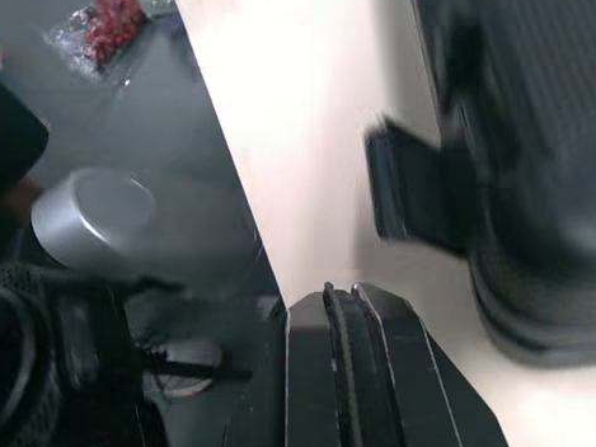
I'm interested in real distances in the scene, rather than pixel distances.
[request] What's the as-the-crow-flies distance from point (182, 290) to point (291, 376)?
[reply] Roughly 360 mm.
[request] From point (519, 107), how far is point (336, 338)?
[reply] Roughly 50 mm.
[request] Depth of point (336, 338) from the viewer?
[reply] Roughly 71 mm.
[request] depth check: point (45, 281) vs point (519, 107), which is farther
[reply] Point (45, 281).
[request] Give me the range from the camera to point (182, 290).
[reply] Roughly 410 mm.
